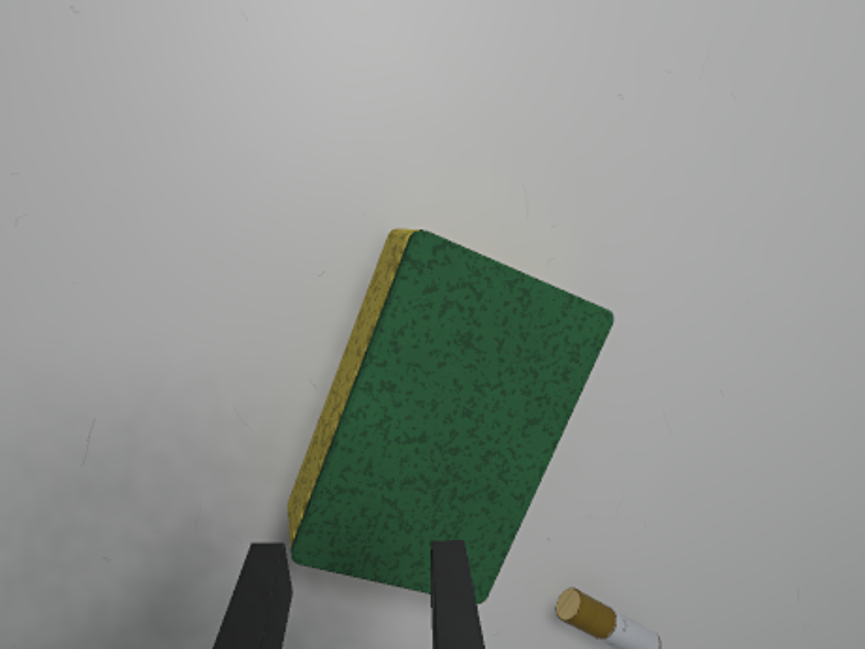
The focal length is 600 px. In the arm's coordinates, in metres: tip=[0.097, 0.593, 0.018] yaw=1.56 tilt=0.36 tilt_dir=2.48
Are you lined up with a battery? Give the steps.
Battery: at (608, 625)
Going straight down, the gripper lands at: (329, 456)
Error right in the picture ≈ 0.113 m
Error up in the picture ≈ -0.095 m
Picture right, in the arm's axes = (cos(yaw), sin(yaw)) = (cos(1.56), sin(1.56)) = (0.011, 1.000)
Picture up, in the arm's axes = (-sin(yaw), cos(yaw)) = (-1.000, 0.011)
Move = error right × picture right + error up × picture up = 0.113 × (0.011, 1.000) + (-0.095) × (-1.000, 0.011) = (0.096, 0.112) m
New position = tip + move = (0.097, 0.593) + (0.096, 0.112) = (0.193, 0.705) m
Distance to move = √(0.096² + 0.112²) = 0.148 m
Lined up (within 0.02 m)? 0.148 ≥ 0.02, so no
